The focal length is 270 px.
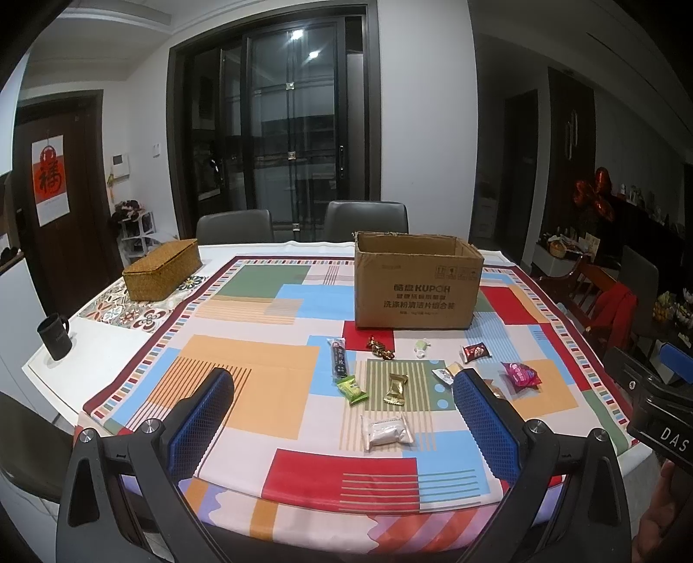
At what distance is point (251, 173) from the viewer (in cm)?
166.9

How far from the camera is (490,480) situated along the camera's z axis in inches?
9.00

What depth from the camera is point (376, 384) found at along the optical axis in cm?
39.0

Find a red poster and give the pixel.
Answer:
(50, 179)

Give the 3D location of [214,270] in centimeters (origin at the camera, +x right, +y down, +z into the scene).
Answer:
(-41.8, -7.8, 78.9)

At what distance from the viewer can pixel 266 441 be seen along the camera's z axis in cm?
30.1

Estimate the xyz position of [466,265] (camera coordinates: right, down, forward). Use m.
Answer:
(0.216, -0.051, 0.431)

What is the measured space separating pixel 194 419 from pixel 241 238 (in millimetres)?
1093

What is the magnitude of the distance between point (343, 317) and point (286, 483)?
0.35 metres

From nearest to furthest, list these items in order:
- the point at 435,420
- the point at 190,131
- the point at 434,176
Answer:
1. the point at 435,420
2. the point at 434,176
3. the point at 190,131

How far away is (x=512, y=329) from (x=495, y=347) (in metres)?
0.09

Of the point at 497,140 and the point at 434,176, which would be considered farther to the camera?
the point at 497,140

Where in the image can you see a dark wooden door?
(65, 216)

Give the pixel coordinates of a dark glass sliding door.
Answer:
(277, 129)

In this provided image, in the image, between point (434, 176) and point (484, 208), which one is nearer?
point (434, 176)

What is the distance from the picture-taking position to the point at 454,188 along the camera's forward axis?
57.24 inches

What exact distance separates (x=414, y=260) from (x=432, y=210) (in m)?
1.29

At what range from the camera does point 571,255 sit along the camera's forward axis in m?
1.81

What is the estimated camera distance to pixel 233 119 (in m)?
1.50

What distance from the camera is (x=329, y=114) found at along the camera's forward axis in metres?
1.42
